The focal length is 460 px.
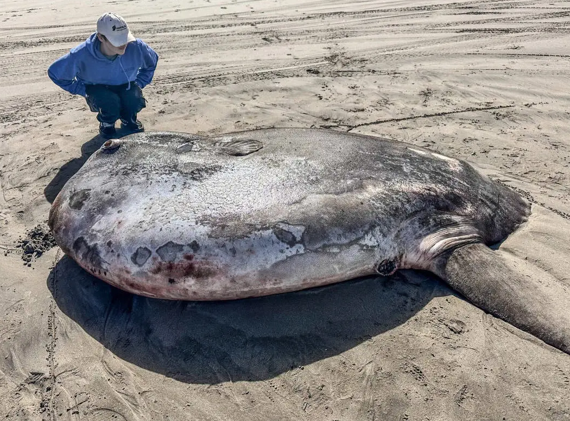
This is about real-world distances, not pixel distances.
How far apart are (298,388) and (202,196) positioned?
1.36 metres

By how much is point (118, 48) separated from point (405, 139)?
3150mm

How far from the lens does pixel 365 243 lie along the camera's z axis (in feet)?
9.89

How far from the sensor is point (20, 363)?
2.73 meters

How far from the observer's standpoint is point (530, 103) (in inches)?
223

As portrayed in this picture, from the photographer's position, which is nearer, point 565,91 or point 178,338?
point 178,338

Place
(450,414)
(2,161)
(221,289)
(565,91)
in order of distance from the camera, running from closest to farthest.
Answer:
(450,414) < (221,289) < (2,161) < (565,91)

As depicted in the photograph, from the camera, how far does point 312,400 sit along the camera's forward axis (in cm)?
250

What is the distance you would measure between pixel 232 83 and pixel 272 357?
4.49 meters

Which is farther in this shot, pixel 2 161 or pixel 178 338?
pixel 2 161

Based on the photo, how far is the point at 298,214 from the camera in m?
2.95

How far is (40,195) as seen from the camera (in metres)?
4.25

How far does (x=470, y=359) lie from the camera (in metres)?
2.67

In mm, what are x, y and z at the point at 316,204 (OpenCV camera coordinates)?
(207, -40, 3024)

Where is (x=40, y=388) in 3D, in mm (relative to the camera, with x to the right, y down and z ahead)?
(-1387, 1010, 2581)

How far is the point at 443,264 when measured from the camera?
10.4ft

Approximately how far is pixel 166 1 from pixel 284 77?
4.79 meters

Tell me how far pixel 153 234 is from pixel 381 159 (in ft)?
5.80

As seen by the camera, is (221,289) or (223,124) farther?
(223,124)

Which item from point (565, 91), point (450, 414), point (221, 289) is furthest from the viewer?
point (565, 91)

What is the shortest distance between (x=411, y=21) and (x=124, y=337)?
7.57 metres

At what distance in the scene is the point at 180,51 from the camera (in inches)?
287

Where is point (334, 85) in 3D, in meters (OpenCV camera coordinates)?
(0.67, -1.72, 6.26)
